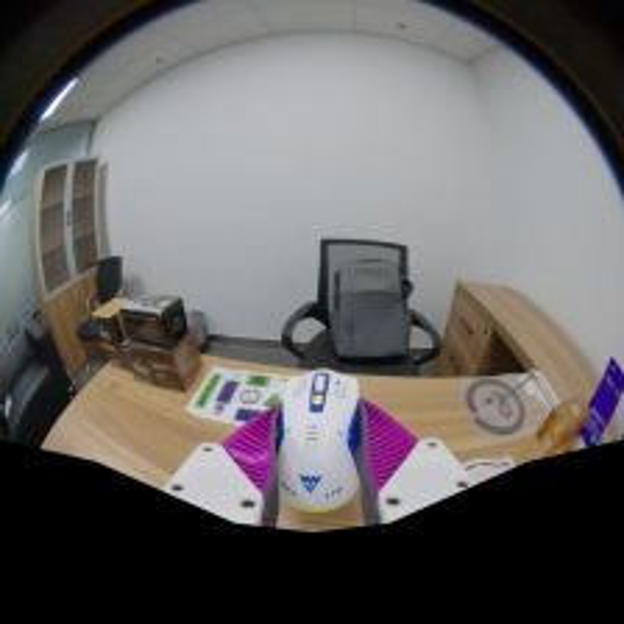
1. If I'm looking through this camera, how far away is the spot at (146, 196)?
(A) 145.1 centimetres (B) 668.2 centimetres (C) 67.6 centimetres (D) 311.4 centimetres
A
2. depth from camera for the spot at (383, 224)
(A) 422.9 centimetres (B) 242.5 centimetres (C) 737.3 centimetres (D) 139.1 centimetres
D
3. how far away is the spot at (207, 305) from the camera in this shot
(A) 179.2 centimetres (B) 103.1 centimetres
A
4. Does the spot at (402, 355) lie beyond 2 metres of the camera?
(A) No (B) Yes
A
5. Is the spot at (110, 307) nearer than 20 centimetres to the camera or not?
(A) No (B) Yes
A
